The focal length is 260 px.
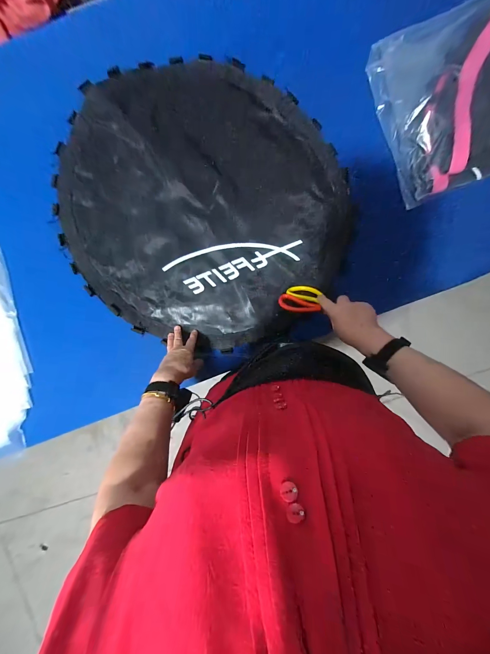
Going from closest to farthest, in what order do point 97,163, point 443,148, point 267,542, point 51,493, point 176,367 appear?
1. point 267,542
2. point 176,367
3. point 443,148
4. point 97,163
5. point 51,493

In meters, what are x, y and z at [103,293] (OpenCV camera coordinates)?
(-0.389, -0.093, 0.712)

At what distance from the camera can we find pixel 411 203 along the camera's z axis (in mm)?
690

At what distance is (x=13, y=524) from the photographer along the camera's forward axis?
6.129 feet

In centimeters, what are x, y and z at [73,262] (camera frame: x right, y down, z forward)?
(-47.2, -17.7, 71.3)

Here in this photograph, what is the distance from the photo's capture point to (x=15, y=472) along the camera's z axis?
5.860ft

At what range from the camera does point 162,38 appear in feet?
2.466

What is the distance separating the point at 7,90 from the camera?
72.4 cm

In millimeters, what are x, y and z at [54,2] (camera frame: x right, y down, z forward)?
(-738, -1257, 1006)

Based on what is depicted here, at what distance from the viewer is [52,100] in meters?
0.757

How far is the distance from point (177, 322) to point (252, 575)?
614mm

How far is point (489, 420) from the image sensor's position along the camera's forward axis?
0.341 m

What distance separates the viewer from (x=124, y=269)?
717 millimetres

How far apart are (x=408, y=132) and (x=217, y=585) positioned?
3.065 ft

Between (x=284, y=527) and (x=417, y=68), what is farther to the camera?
(x=417, y=68)

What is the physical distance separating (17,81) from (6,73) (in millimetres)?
25

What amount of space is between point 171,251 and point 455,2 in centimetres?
102.0

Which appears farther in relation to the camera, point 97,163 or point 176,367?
point 97,163

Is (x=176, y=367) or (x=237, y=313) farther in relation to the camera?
(x=237, y=313)

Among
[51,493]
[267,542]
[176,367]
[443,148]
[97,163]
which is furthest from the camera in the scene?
[51,493]

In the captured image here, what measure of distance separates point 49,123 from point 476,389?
3.965 feet

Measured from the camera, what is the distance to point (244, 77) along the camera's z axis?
681 millimetres

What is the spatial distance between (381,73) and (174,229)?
2.257ft
